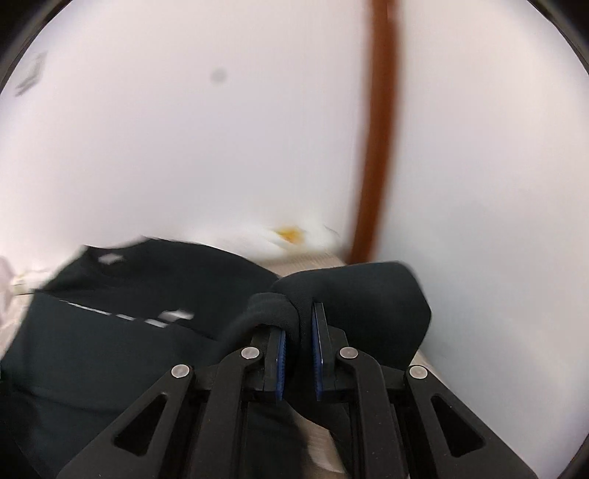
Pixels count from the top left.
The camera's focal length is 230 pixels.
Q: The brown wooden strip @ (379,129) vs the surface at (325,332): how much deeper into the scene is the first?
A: 308 mm
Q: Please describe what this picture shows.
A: A black gripper is positioned in front of a heap of dark fabric, with pale walls and a vertical reddish-brown strip in the background.
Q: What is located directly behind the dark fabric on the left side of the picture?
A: A pale wall is located behind the dark fabric.
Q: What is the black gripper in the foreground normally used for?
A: It is normally used for grasping and holding objects.
